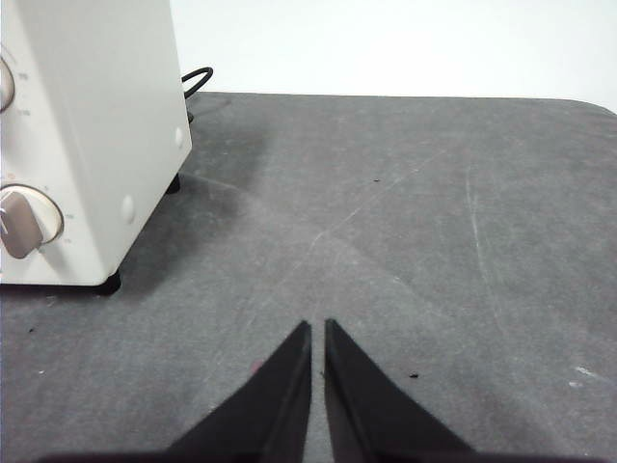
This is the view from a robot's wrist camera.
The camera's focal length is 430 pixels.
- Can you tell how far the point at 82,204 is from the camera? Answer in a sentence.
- Along the camera's viewing axis, the point at 82,204 is 23.7 centimeters out.
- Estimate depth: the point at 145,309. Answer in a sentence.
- From the viewpoint of this photo, the point at 145,309 is 28.9 centimeters away.
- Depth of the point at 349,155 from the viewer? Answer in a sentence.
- In camera coordinates, the point at 349,155 has a depth of 49.7 centimeters.
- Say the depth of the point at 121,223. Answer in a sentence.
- In this image, the depth of the point at 121,223 is roughly 28.0 centimeters.
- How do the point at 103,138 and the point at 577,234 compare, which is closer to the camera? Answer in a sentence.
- Of the point at 103,138 and the point at 577,234, the shallower in depth is the point at 103,138.
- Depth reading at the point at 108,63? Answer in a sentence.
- From the viewpoint of this photo, the point at 108,63 is 25.7 centimeters away.
